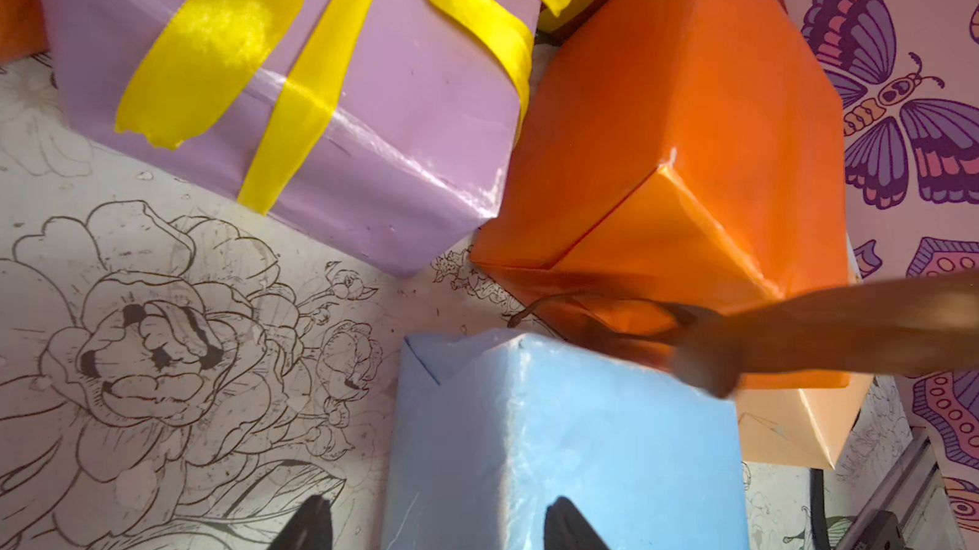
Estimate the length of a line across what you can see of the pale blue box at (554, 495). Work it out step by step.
True size: about 13.4 cm
Edge pixels: (386, 495), (743, 495)
Apparent size = 743 - 386 = 357 px
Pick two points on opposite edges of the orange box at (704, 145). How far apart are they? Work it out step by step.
True size: about 21.0 cm
Edge pixels: (496, 280), (821, 70)
Apparent size = sqrt((821 - 496)^2 + (280 - 70)^2) = 387 px
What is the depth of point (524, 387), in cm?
12.3
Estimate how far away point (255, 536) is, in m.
0.15
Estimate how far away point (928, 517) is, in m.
0.46
